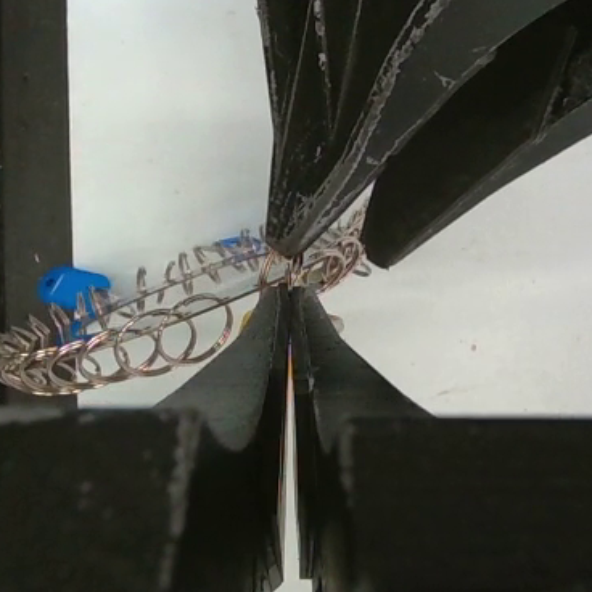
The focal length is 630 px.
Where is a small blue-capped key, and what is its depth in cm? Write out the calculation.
Position in the image: (60, 285)
Opposite edges: (67, 309), (78, 269)
Apparent size = sqrt((78 - 67)^2 + (309 - 269)^2) = 41 px
Physical size: about 2.2 cm
Depth = focal length * physical size / apparent size = 630 * 2.2 / 41 = 33.8 cm
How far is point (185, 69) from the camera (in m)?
0.376
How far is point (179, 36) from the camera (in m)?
0.377
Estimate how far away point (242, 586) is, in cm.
6.4
